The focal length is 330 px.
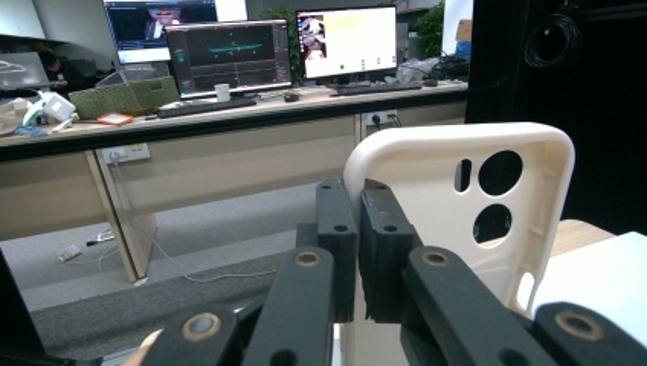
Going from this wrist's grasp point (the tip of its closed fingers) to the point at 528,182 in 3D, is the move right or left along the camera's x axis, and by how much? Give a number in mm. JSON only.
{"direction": "right", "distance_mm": 100}

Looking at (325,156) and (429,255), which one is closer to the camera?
(429,255)

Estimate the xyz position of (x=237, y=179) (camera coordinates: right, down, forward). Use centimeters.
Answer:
(-41.3, -2.1, 159.1)

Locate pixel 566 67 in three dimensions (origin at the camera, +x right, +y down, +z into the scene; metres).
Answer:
(0.817, -0.388, 1.099)

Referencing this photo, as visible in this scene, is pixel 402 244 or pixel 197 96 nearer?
pixel 402 244

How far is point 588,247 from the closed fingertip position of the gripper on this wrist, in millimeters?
607

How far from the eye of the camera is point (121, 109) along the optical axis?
141.2 cm

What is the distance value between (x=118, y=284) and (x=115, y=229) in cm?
29.5

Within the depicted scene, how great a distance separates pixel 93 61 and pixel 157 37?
107.1 cm

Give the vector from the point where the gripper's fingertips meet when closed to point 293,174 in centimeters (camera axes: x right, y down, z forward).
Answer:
(-15.8, -5.3, 156.4)

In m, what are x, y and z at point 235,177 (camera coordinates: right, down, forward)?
(-0.418, -0.028, 1.584)

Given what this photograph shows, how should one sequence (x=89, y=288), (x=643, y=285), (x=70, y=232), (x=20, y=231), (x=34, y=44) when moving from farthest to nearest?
(x=34, y=44) → (x=70, y=232) → (x=89, y=288) → (x=20, y=231) → (x=643, y=285)

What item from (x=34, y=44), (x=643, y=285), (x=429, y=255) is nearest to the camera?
(x=429, y=255)

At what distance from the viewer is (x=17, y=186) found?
126.1 cm

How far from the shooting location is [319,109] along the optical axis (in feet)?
3.71

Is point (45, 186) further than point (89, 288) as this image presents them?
No

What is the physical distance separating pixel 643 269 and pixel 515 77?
0.94m

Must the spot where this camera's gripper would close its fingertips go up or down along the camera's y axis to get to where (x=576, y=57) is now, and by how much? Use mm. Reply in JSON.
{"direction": "up", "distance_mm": 418}

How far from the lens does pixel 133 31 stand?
3.67 meters

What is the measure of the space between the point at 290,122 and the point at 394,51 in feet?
3.57

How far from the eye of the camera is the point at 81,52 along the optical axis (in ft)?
13.31

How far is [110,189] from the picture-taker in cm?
138.9

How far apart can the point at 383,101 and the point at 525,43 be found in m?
0.54

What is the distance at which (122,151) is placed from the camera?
135.2 cm

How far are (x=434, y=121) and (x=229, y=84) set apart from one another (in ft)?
3.60

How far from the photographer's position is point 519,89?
1.23 metres

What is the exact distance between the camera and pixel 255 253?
1742 mm
